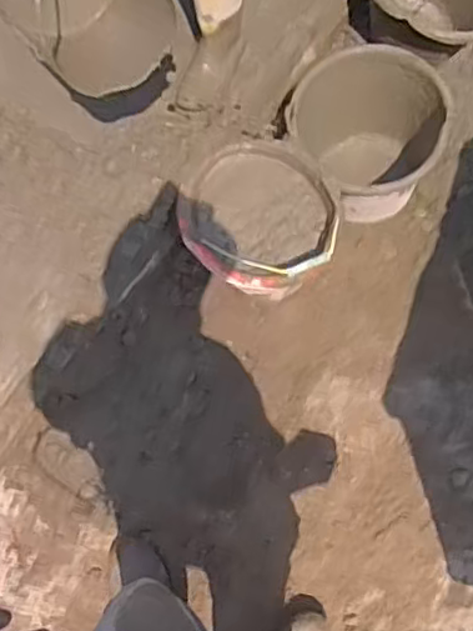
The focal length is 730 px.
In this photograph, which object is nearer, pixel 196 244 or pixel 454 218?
pixel 196 244

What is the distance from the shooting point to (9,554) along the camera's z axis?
1285 millimetres

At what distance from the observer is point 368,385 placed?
137.1cm

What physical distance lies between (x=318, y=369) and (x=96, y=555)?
0.536 metres

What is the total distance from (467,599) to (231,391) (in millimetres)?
576

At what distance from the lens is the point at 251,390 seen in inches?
53.96

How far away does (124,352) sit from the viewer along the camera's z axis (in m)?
1.406

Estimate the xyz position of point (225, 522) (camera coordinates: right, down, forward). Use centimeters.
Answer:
(-2.1, 38.0, 130.2)

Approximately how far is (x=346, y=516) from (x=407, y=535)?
0.117 meters

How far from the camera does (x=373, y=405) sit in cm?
135.2

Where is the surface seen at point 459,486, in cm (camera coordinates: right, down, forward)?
(41.3, 31.5, 129.0)

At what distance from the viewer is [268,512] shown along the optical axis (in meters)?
1.304

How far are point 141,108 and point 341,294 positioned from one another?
2.142 feet

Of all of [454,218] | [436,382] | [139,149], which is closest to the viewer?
[436,382]

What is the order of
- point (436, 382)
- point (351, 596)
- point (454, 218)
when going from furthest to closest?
1. point (454, 218)
2. point (436, 382)
3. point (351, 596)

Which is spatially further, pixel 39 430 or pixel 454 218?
pixel 454 218

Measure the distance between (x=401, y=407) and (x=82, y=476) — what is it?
1.988ft

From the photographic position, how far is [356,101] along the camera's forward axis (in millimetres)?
1545

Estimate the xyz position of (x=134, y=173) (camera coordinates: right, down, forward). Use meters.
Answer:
(-0.216, -0.298, 1.646)

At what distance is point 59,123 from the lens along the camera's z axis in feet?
6.000

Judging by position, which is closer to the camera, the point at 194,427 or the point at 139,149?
the point at 194,427

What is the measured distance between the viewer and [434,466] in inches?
51.57

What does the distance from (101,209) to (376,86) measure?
0.615 meters
